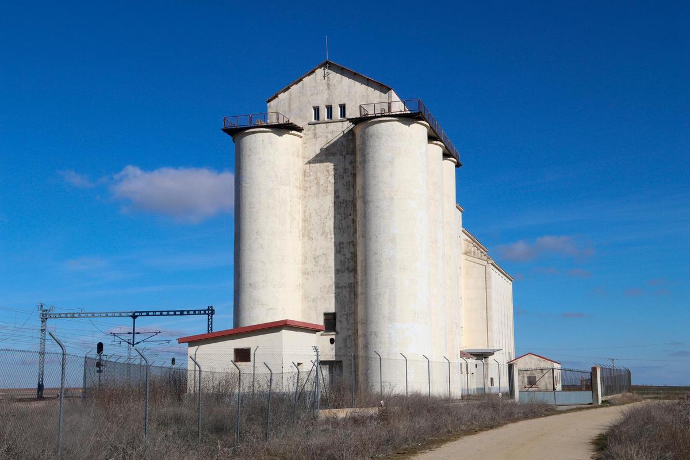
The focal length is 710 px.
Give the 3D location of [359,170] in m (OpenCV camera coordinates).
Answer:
(0.91, -3.86, 46.22)

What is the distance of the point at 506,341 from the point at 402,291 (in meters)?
39.7

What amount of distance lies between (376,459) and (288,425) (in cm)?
360

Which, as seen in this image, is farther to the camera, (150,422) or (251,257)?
(251,257)

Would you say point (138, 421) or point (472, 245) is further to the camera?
point (472, 245)

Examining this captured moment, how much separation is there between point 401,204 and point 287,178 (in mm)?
8134

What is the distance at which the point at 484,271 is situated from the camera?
229 feet

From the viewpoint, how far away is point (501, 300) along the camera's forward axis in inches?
3029

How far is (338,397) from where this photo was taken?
32531mm

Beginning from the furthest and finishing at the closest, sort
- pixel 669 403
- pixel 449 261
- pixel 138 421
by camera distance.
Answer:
pixel 449 261
pixel 669 403
pixel 138 421

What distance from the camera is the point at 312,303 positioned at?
47.2m

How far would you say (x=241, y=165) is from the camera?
47.6 m

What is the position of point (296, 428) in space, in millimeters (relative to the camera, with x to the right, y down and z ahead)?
(-1382, 5718, 20500)

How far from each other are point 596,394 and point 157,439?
39.0 m

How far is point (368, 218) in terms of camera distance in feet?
147

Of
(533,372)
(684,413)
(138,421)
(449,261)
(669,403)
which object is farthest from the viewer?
(533,372)

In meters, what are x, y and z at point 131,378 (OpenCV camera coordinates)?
(-7.26, 5.05, 24.20)

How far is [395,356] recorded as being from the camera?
141ft

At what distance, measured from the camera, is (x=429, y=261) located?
47531 mm

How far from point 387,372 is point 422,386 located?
2.47m

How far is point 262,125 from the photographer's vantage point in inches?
1886

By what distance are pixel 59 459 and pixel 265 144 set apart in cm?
3612

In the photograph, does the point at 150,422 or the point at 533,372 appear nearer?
the point at 150,422
